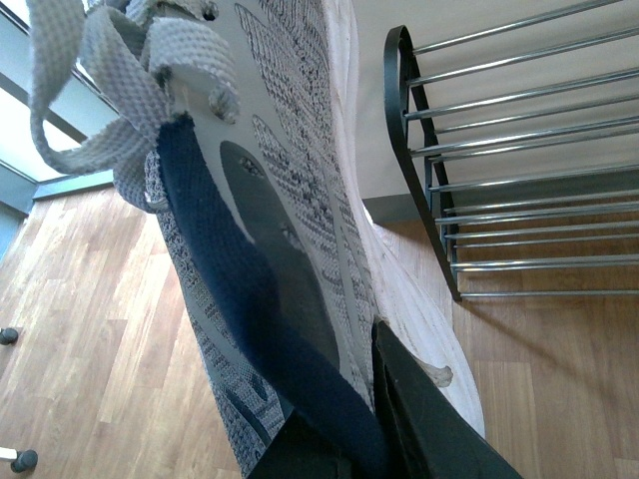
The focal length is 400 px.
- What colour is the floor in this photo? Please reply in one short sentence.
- The floor is a light brown wood colour.
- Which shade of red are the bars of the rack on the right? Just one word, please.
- Silver
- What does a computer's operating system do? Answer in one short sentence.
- It manages the computer's hardware and lets programs run on it.
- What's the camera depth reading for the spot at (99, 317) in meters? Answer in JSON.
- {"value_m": 1.398}
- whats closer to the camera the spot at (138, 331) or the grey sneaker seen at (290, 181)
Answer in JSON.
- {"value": "grey sneaker seen at (290, 181)"}
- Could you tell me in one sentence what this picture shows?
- A knitted shoe with thick laces is held up close to the camera, above a wood-look floor with a rack of metal bars beside a wall.
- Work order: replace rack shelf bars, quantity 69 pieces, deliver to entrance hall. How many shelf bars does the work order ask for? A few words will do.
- 69 pieces
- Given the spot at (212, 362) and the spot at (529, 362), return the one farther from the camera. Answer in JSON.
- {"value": "spot at (529, 362)"}
